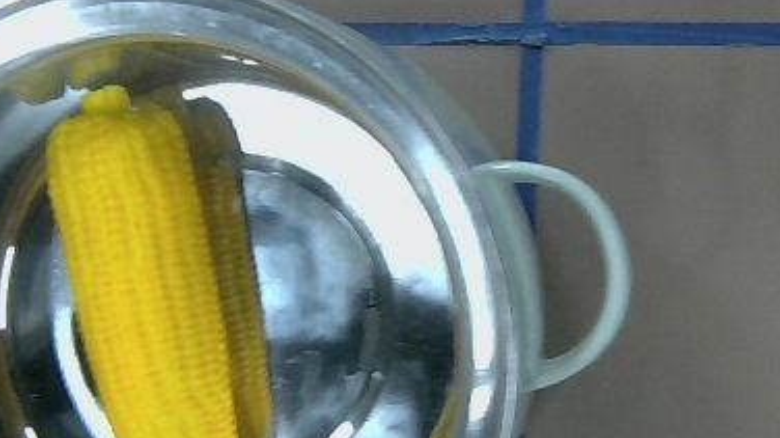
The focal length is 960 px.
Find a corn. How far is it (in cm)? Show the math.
Location: (171, 353)
Endpoints: (84, 343), (258, 313)
Apparent size = √((258 - 84)² + (343 - 313)²) = 177 px
True size ≈ 6.7 cm
Distance = focal length × true size / apparent size = 960 × 6.7 / 177 = 36.3 cm
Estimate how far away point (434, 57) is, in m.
0.42
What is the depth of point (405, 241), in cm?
38.3
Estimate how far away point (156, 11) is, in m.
0.30
